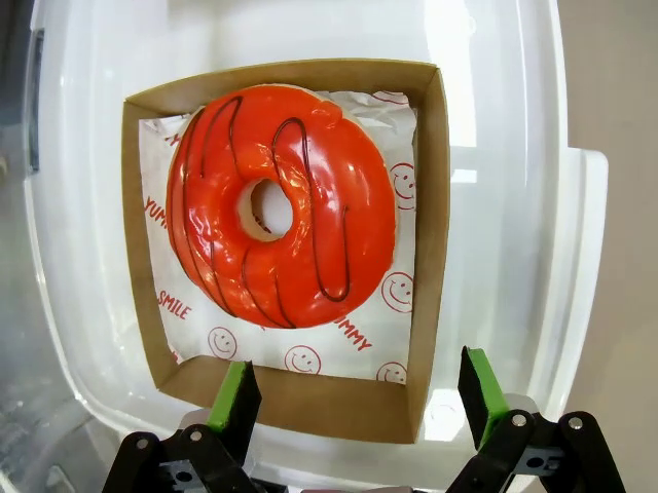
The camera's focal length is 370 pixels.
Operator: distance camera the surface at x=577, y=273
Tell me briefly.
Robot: Looks like 4.4 in.
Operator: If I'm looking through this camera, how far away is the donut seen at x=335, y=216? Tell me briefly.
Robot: About 4.8 in.
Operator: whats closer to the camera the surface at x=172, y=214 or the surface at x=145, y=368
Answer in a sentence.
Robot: The surface at x=172, y=214 is the nearer one.
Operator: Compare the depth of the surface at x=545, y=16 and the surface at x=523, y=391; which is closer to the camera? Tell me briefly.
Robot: Should be the surface at x=545, y=16.
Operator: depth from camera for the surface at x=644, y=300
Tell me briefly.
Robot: Estimated at 5.1 in.
